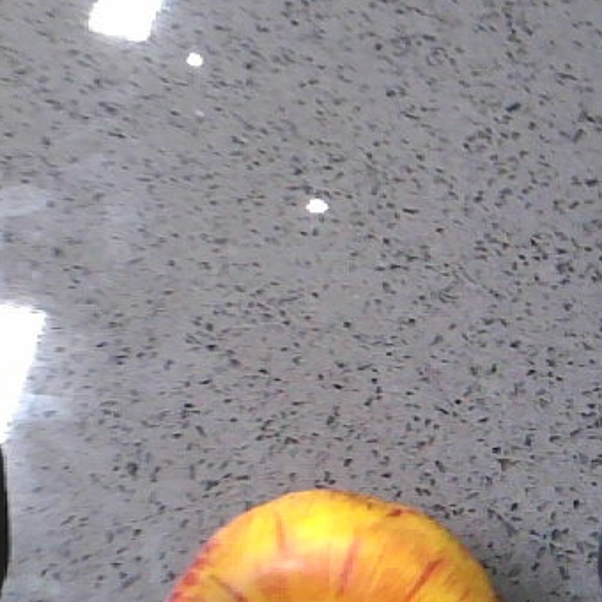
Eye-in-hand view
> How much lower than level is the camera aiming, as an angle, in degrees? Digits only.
67
